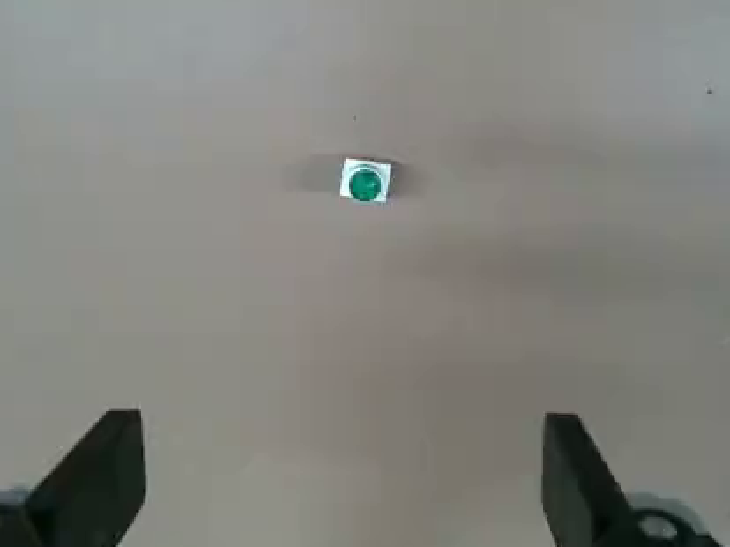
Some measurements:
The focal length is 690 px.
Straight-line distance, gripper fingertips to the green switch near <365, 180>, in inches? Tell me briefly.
Roughly 14.3 inches.
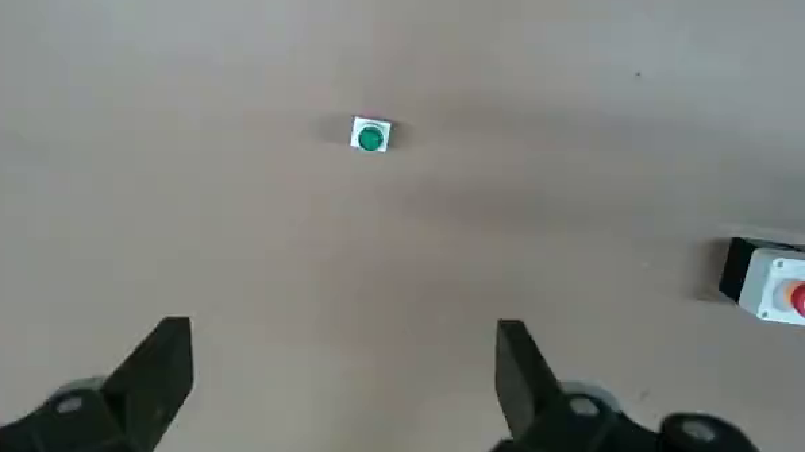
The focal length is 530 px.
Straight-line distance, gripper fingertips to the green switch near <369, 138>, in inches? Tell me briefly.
Roughly 14.1 inches.
